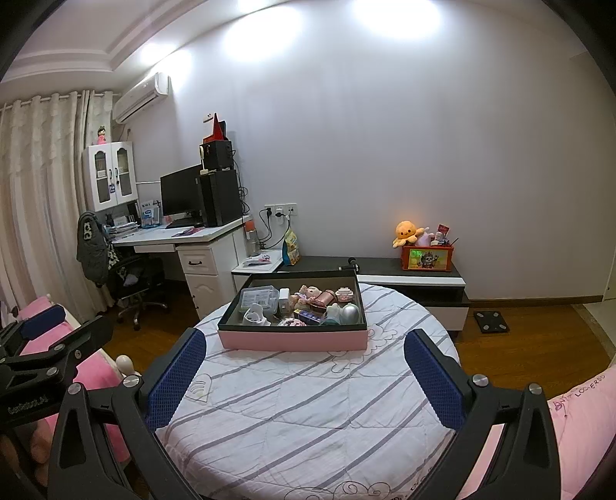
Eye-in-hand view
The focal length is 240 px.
What distance separates the box near [292, 341] from the camera? Answer in meters.
0.42
What is the range offset of the copper-brown pot near [328, 297] behind the round counter near [308, 415]? Answer in meters.
0.23
Work out which of pixel [138, 277] and the red-orange bin near [427, 258] is closer to the camera.
red-orange bin near [427, 258]
How much distance separates the camera from the orange plush octopus near [407, 232]? Answer in meters.
1.34
Pixel [485, 198] — depth? Answer in meters.
1.23
Say how far the round counter near [308, 415] is from the red-orange bin near [427, 258]. Answer in meters.
1.30
Work out how far pixel [298, 110] is from the camera's viewpoint. Answer in meters.
1.39
What's the z-distance of pixel [189, 275] from the camera? Answer in meters.
1.48
